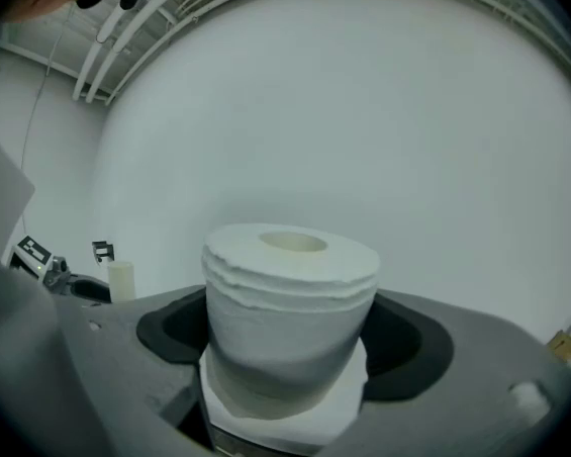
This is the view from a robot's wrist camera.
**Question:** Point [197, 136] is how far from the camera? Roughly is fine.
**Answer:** 357 mm

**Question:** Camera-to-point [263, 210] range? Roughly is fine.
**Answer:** 313 mm

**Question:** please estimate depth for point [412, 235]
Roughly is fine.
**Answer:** 234 mm

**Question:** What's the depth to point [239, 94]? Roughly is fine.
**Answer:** 315 mm

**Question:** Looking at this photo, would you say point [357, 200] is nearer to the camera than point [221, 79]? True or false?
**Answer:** True

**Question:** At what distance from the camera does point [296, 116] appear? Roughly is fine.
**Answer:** 281 mm

